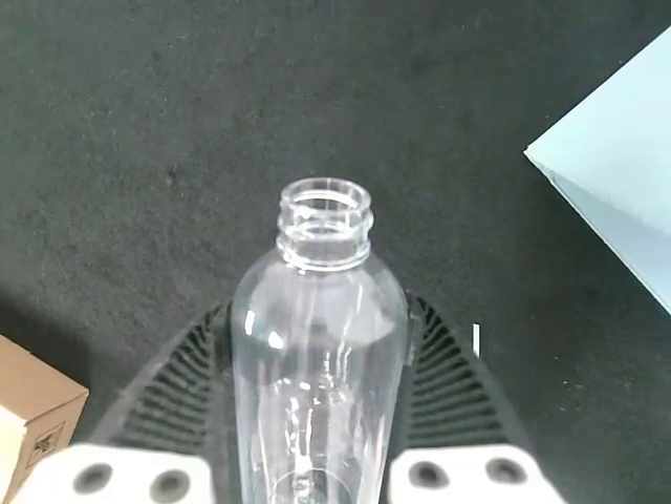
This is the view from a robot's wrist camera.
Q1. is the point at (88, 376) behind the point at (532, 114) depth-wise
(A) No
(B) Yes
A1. (B) Yes

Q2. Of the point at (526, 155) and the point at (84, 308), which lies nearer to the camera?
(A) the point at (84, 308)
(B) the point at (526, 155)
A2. (B) the point at (526, 155)

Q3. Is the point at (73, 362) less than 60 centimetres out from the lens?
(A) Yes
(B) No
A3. (A) Yes

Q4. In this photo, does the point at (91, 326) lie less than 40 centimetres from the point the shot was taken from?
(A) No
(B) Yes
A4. (B) Yes

